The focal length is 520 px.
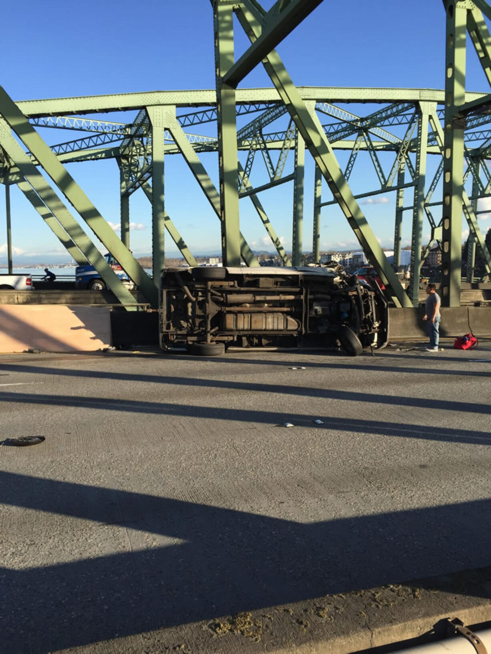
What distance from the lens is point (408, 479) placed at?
439 cm

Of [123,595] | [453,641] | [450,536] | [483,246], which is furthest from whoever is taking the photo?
[483,246]

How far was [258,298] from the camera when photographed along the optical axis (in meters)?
11.5

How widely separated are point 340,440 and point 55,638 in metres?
3.50

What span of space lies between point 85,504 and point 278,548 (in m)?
1.51

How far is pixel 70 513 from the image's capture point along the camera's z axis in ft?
12.3

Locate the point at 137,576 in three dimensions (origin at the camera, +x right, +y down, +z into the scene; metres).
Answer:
(-0.61, 1.41, 2.96)

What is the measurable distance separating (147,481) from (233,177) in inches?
414

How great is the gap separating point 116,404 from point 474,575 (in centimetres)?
490

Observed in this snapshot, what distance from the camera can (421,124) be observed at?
30406 mm

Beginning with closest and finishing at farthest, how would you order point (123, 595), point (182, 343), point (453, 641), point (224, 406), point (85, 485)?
point (453, 641) < point (123, 595) < point (85, 485) < point (224, 406) < point (182, 343)

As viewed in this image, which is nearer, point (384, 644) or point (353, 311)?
point (384, 644)

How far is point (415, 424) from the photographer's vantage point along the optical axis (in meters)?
6.01

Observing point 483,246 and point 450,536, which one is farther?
point 483,246

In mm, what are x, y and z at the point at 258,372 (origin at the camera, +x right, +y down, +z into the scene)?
(231, 805, 9289)

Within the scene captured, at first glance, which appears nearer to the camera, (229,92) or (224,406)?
(224,406)

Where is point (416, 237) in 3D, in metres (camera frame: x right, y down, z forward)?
(10.09, -5.29, 30.80)

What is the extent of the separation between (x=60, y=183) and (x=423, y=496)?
10.8 m

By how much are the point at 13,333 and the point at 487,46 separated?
44.9ft

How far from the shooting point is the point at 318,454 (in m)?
4.99

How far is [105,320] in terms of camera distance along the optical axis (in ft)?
40.1

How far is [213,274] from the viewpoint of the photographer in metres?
11.2

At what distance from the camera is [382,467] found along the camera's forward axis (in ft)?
15.3
